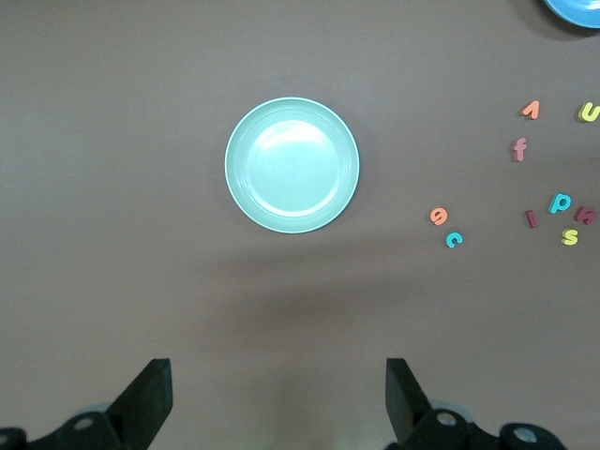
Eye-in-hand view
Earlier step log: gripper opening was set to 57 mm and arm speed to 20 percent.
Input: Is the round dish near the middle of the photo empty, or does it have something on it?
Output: The round dish is empty.
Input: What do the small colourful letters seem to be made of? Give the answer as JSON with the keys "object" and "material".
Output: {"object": "small colourful letters", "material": "plastic or foam"}
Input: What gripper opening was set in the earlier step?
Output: The gripper opening was set to 57 mm.
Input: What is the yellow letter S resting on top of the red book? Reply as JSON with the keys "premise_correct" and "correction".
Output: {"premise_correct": false, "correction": "There is no red book in view; the yellow letter S lies directly on the grey surface."}
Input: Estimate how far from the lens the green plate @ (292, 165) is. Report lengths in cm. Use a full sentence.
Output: The camera sees the green plate @ (292, 165) at a depth of 55.0 cm.
